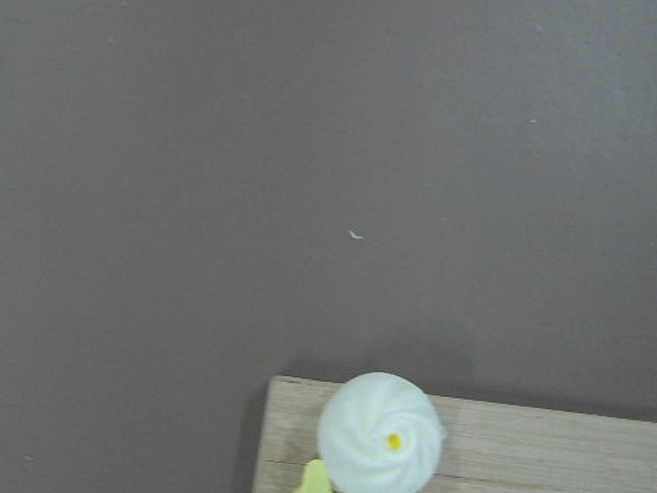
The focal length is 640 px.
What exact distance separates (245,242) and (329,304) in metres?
0.059

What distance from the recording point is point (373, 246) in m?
0.370

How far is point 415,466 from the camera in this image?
276mm

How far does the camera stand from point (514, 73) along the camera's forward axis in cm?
40.6

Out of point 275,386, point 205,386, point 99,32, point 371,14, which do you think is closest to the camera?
point 275,386

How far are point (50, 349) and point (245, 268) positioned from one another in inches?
4.37

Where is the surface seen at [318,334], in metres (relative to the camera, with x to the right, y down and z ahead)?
(-0.006, 0.049, 0.355)

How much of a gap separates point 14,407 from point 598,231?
344 mm

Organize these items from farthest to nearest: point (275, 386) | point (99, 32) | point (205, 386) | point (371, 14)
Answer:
point (371, 14) → point (99, 32) → point (205, 386) → point (275, 386)

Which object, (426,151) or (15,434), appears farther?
(426,151)

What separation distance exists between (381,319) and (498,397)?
0.257 feet

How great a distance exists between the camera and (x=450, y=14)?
1.339 ft

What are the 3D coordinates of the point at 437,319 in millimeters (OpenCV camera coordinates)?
(62, 41, 367)

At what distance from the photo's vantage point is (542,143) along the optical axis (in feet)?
1.309

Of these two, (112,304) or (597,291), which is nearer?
(112,304)

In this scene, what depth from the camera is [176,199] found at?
14.13 inches

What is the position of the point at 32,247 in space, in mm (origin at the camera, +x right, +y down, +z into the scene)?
(-161, 1, 343)

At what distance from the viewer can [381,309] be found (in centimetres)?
36.3

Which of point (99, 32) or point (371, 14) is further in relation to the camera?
point (371, 14)

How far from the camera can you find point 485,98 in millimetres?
400

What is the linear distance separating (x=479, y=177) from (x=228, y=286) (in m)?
0.163

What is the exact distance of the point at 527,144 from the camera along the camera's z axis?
0.397m

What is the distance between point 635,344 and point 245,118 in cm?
26.4
